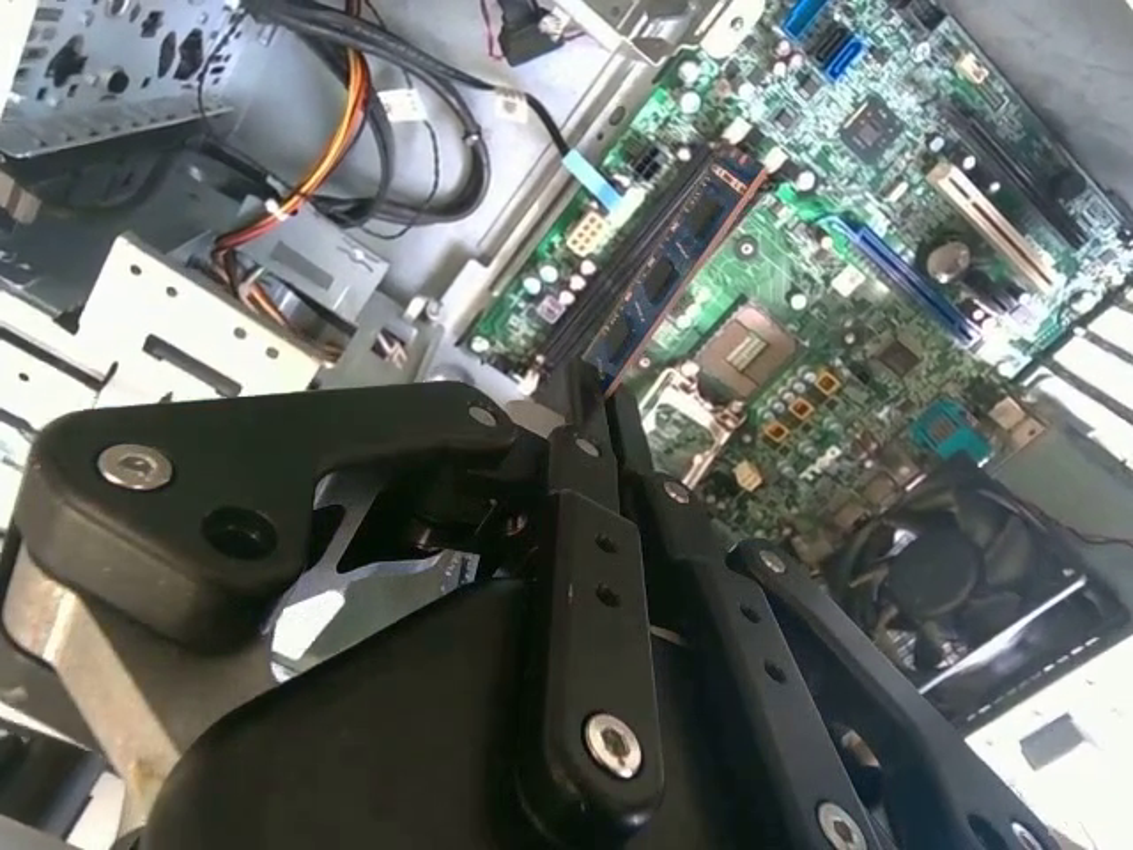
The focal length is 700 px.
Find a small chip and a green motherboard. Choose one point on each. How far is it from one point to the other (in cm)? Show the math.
Small chip: pixel (871, 131), depth ≈ 30.8 cm
Green motherboard: pixel (923, 243), depth ≈ 33.4 cm
Offset across the image ≈ 5.6 cm
Depth offset = 33.4 − 30.8 = 2.6 cm
Distance = √(offset across the image² + depth offset²) = √(5.6² + 2.6²) = 6.2 cm
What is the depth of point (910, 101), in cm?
30.3
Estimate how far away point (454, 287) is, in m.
0.343
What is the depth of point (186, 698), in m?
0.062
